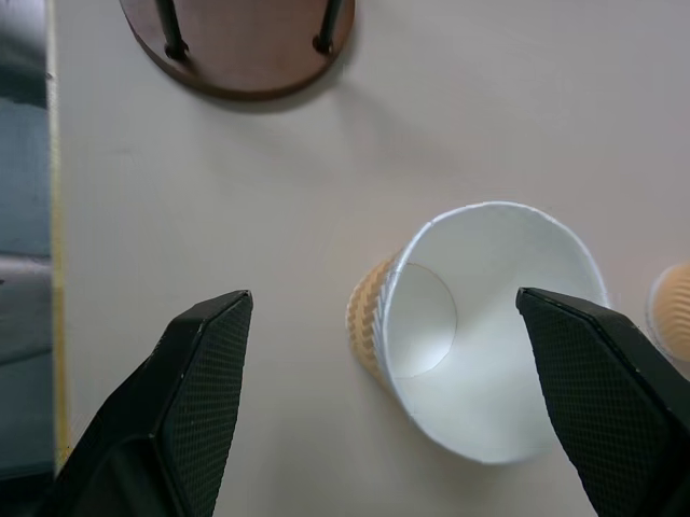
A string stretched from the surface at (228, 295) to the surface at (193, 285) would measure 3.6 inches.
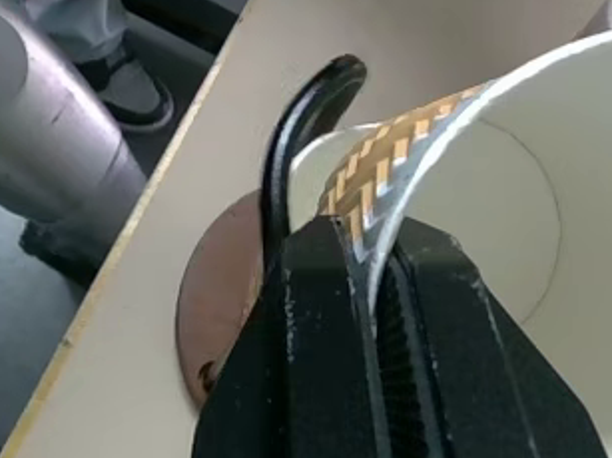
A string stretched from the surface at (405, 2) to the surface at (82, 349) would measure 7.5 inches.
